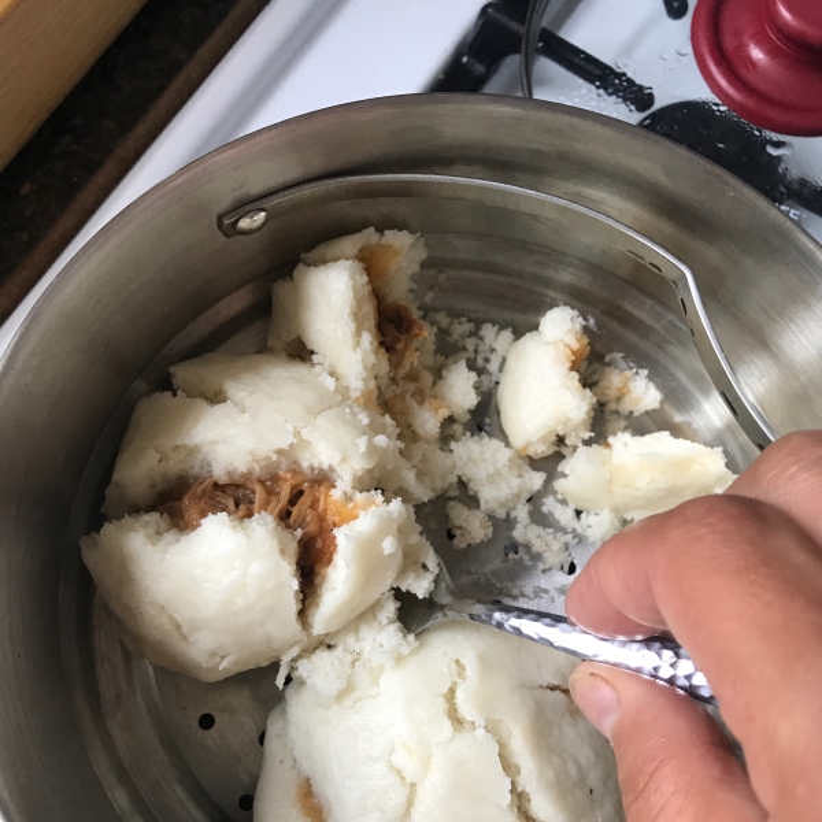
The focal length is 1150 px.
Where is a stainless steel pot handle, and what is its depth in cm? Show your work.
Location: (604, 223)
Endpoints: (230, 211), (773, 433)
Apparent span = √((773 - 230)² + (433 - 211)²) = 587 px
True span ≈ 14.1 cm
Distance from the camera = focal length · true span / apparent span = 1150 · 14.1 / 587 = 27.6 cm
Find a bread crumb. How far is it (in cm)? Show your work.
Location: (495, 473)
Endpoints: (454, 441), (526, 499)
Apparent span = √((526 - 454)² + (499 - 441)²) = 92 px
True span ≈ 2.5 cm
Distance from the camera = focal length · true span / apparent span = 1150 · 2.5 / 92 = 31.2 cm
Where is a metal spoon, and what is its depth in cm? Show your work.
Location: (561, 636)
Endpoints: (396, 592), (706, 680)
Apparent span = √((706 - 396)² + (680 - 592)²) = 322 px
True span ≈ 7.1 cm
Distance from the camera = focal length · true span / apparent span = 1150 · 7.1 / 322 = 25.4 cm
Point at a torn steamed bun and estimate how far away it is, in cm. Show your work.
Location: (255, 570)
Endpoints: (102, 592), (428, 543)
Apparent span = √((428 - 102)² + (592 - 543)²) = 330 px
True span ≈ 7.6 cm
Distance from the camera = focal length · true span / apparent span = 1150 · 7.6 / 330 = 26.5 cm
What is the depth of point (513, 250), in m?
0.312
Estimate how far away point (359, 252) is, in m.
0.294
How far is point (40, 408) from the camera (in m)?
0.255
